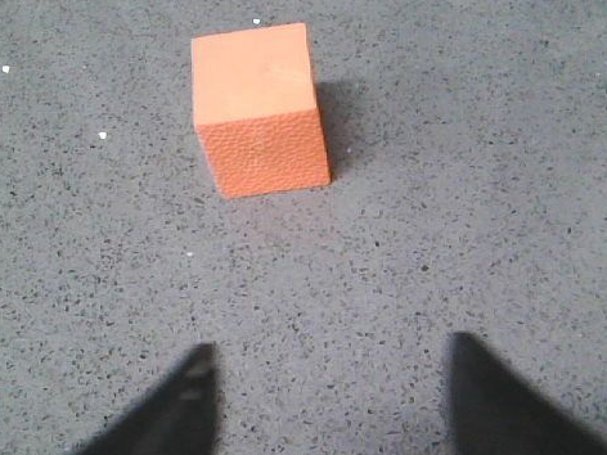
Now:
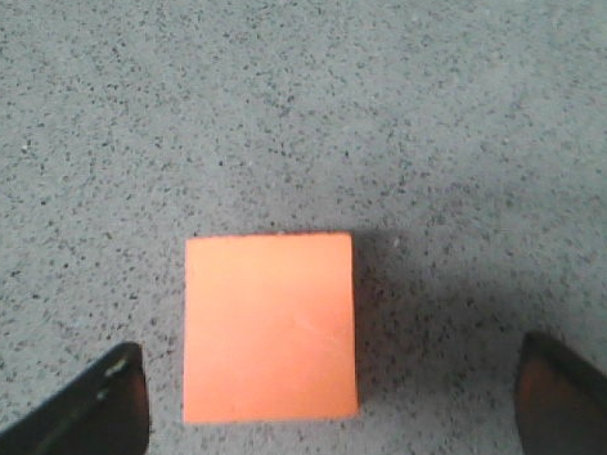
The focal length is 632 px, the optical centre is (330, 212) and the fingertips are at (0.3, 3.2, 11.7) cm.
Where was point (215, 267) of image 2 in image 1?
[212, 48]
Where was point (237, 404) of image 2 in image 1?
[230, 111]
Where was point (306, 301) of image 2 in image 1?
[276, 57]
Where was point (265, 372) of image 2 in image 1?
[249, 93]
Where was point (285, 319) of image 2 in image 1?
[261, 68]
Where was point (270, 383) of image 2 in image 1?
[253, 99]
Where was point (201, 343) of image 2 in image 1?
[204, 84]
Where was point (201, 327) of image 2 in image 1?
[204, 76]
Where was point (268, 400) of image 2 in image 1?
[252, 107]
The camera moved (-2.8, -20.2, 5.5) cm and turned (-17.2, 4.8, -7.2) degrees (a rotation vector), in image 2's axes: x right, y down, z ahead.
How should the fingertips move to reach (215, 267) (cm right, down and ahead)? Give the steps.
Same point in image 1: (212, 48)
Lens distortion: small
Corrected for the turn = (212, 48) rotated by (17.2, -4.8, 7.2) degrees = (173, -205)
Disparity in y = -205 - 267 = -472 px
Pixels from centre = -205 - 212 = -417 px
Depth = (focal length · move down - pixels from centre · move ahead) / disparity = (632 · (-20.2) - (-417) · 5.5) / (-472) = (-12766.4 - (-2293.5)) / (-472) = -10472.9 / (-472) = 22.2 cm
Right of the camera = (x - centre x) · depth / focal length = (215 - 330) · 22.2 / 632 = -4.0 cm
Down from the camera = (y - centre y) · depth / focal length = (267 - 212) · 22.2 / 632 = 1.9 cm
Offset = (right, down, depth) - fingertips = (-4.0, 1.9, 22.2) - (0.3, 3.2, 11.7) = (-4.3, -1.3, 10.5) cm
If I closed now, would that point be between the fingertips? no
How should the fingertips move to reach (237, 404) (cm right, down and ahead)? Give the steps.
Same point in image 1: (230, 111)
Lens distortion: small
Corrected for the turn = (230, 111) rotated by (17.2, -4.8, 7.2) degrees = (189, -121)
Disparity in y = -121 - 404 = -525 px
Pixels from centre = -121 - 212 = -333 px
Depth = (focal length · move down - pixels from centre · move ahead) / disparity = (632 · (-20.2) - (-333) · 5.5) / (-525) = (-12766.4 - (-1831.5)) / (-525) = -10934.9 / (-525) = 20.8 cm
Right of the camera = (x - centre x) · depth / focal length = (237 - 330) · 20.8 / 632 = -3.1 cm
Down from the camera = (y - centre y) · depth / focal length = (404 - 212) · 20.8 / 632 = 6.3 cm
Offset = (right, down, depth) - fingertips = (-3.1, 6.3, 20.8) - (0.3, 3.2, 11.7) = (-3.4, 3.1, 9.1) cm
If I closed now, would that point be between the fingertips? no
